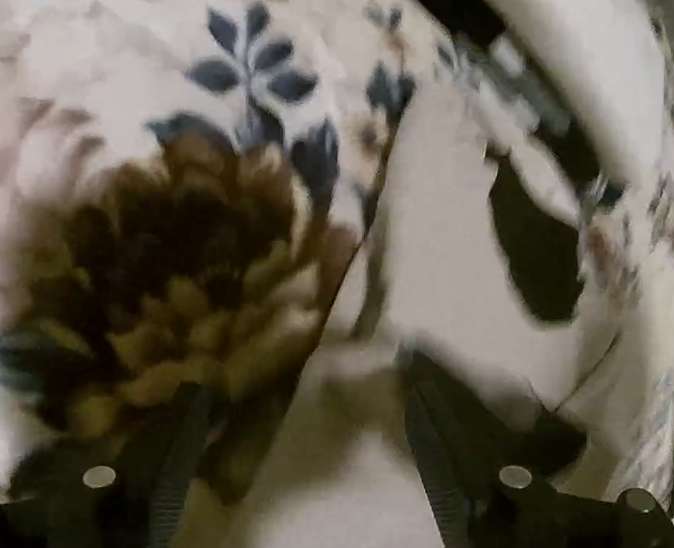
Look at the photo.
I'd like the distance from the camera to the point at (x=242, y=119). Answer in metres. Round it.
=> About 0.18m
What distance is the point at (x=256, y=44) from the camera at? Answer in metres. Round it.
=> About 0.19m
Does the point at (x=133, y=41) or the point at (x=394, y=109) sit farther from the camera?
=> The point at (x=394, y=109)
